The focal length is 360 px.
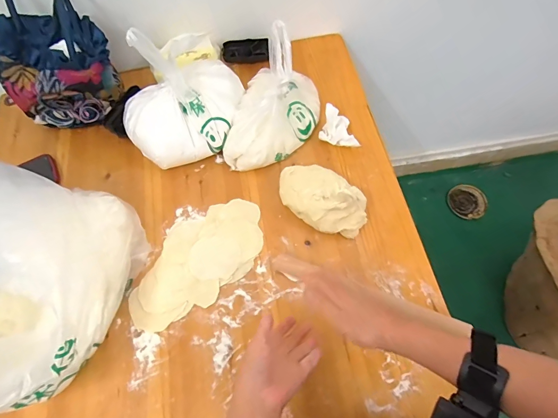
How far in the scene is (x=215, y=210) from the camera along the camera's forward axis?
63.0cm

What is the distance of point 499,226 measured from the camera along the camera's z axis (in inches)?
54.13

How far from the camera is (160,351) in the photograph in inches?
21.22

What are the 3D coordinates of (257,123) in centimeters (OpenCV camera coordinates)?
(-3.8, -15.3, 63.8)

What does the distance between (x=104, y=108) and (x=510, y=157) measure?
4.682ft

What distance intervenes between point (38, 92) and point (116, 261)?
33.1 centimetres

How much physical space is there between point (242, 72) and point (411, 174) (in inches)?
35.86

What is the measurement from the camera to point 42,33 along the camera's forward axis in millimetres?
651

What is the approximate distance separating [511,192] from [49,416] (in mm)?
1570

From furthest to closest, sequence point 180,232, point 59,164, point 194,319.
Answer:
point 59,164 → point 180,232 → point 194,319

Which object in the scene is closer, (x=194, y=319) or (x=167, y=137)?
(x=194, y=319)

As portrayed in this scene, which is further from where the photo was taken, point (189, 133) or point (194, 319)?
point (189, 133)

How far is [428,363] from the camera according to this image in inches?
14.11

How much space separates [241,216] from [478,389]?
413 mm

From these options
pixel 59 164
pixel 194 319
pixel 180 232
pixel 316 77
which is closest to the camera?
pixel 194 319

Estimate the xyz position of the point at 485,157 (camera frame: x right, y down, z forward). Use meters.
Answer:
(0.809, -0.203, 1.400)

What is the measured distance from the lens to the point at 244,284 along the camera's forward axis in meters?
0.576

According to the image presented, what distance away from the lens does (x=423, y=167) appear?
4.457ft

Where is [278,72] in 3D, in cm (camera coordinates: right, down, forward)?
(-0.1, -22.4, 58.7)

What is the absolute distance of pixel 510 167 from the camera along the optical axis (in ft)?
4.631

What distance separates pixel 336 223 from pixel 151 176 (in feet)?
1.170

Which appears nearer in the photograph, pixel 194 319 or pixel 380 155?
pixel 194 319

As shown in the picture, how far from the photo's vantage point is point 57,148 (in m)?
0.712
